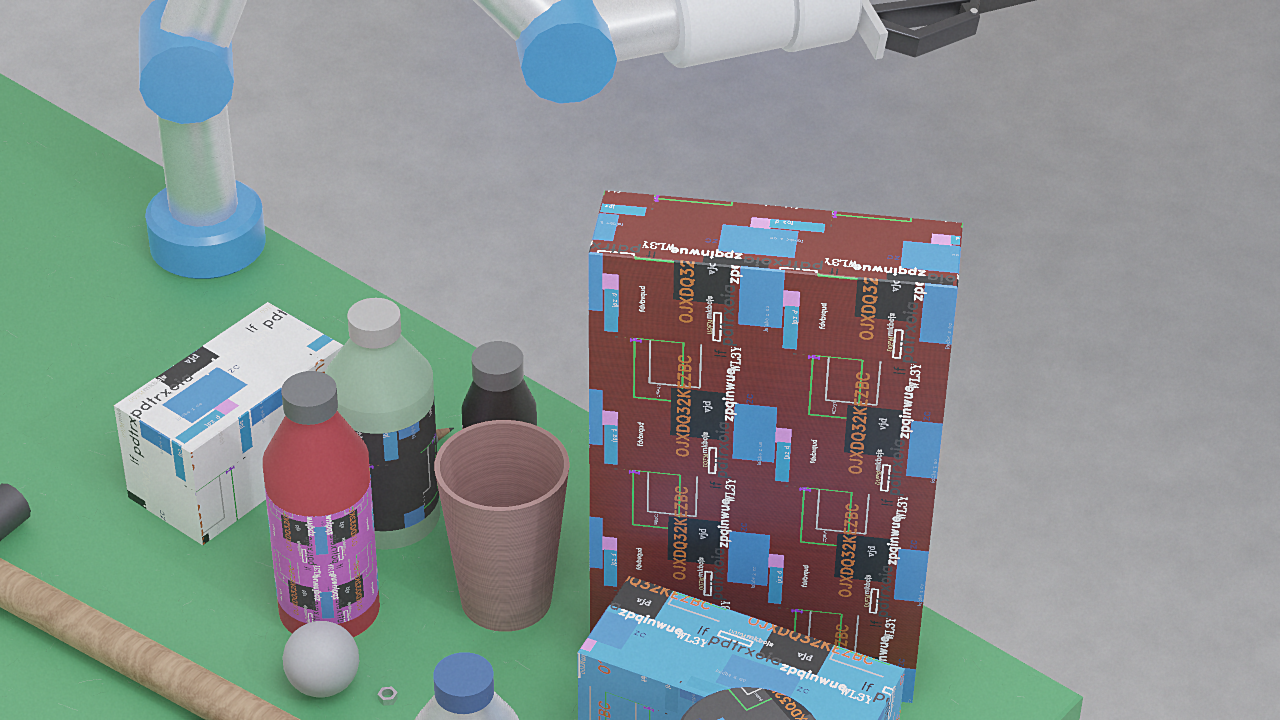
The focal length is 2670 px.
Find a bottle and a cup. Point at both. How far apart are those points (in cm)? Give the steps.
Bottle: pixel (390, 420), depth ≈ 153.5 cm
Cup: pixel (503, 539), depth ≈ 148.9 cm
Gap in the image plane ≈ 9.4 cm
Depth gap = 153.5 - 148.9 = 4.6 cm
Distance = √(gap in the image plane² + depth gap²) = √(9.4² + 4.6²) = 10.5 cm
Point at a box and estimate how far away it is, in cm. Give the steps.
Location: (215, 421)
Edge pixels: (155, 513), (272, 306)
Size in the image = √((272 - 155)² + (513 - 306)²) = 238 px
Real size ≈ 14.7 cm
Distance = focal length × real size / size in the image = 2670 × 14.7 / 238 = 164.9 cm
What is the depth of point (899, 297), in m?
1.32
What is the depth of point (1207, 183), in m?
3.10
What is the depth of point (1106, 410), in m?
2.79
